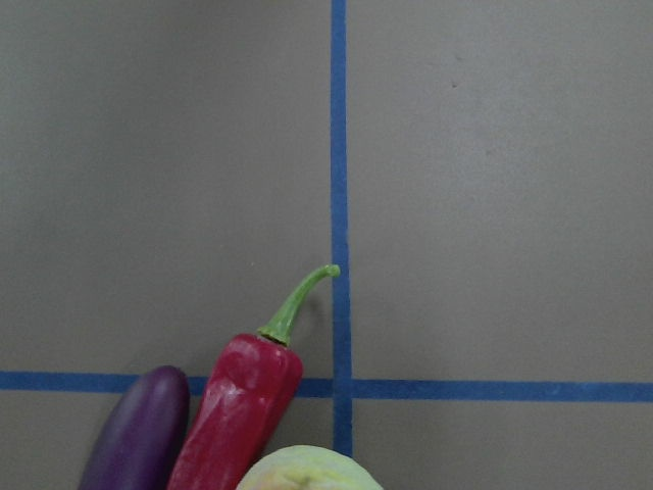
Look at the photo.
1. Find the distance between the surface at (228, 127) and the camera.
That's 29.2 centimeters.
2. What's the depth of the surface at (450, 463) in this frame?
Close to 23.0 centimeters.
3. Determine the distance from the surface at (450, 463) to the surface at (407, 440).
~2.3 centimeters
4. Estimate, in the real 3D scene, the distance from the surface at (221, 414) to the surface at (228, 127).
Around 17.1 centimeters.
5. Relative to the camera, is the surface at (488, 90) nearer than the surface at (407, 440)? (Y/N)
N.
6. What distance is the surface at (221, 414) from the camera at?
I'd say 21.0 centimeters.
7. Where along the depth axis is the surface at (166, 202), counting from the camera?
Somewhere near 28.0 centimeters.
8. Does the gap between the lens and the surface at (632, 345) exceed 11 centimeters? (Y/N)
Y.
